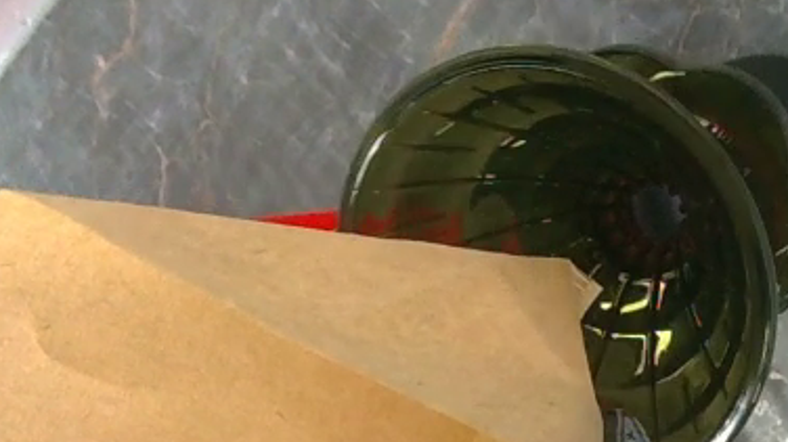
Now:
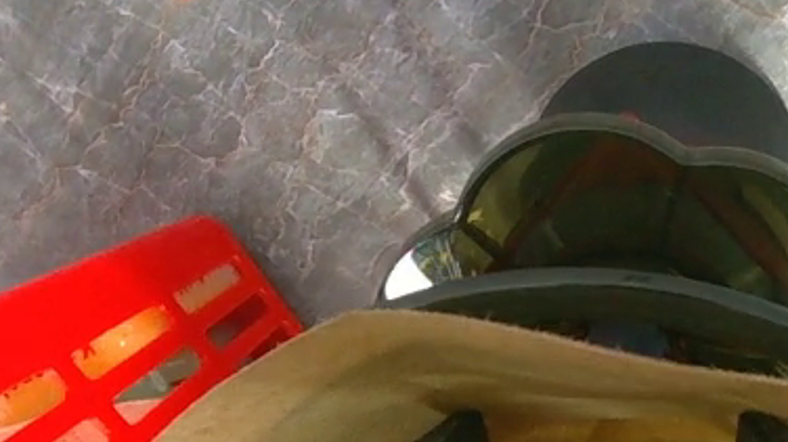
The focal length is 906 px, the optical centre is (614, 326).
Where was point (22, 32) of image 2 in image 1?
[346, 78]
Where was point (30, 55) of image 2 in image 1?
[349, 93]
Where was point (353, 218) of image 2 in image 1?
hidden
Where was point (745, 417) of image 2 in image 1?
moved
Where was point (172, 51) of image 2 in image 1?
hidden
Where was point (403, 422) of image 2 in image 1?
moved
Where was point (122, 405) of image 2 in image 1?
hidden
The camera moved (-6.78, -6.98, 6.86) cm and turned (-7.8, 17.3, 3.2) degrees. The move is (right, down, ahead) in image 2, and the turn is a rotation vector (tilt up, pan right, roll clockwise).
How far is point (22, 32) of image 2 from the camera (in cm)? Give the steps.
Match in image 1: (346, 78)
Lens distortion: too large to triangulate
Depth ≈ 30.1 cm
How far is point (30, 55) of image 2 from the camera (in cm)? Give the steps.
Match in image 1: (349, 93)
Lens distortion: too large to triangulate
Depth ≈ 30.4 cm
